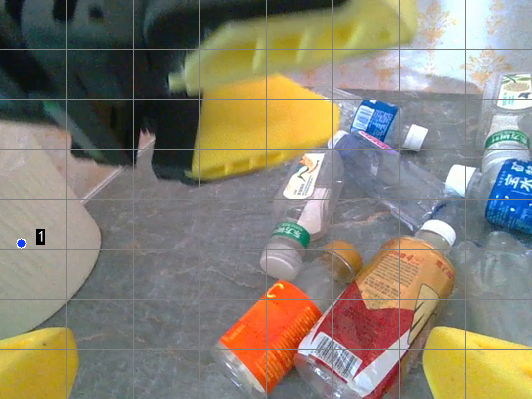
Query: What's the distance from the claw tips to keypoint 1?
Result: approx 36.9cm
